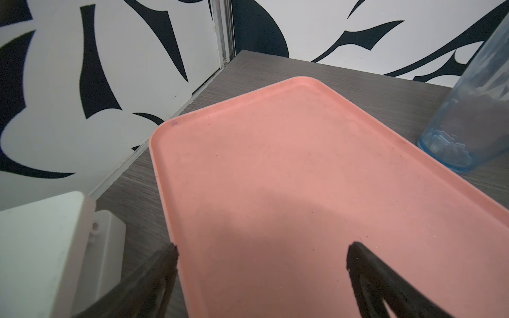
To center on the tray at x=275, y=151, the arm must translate right.
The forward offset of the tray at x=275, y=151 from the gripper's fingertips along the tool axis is 5.4 inches.
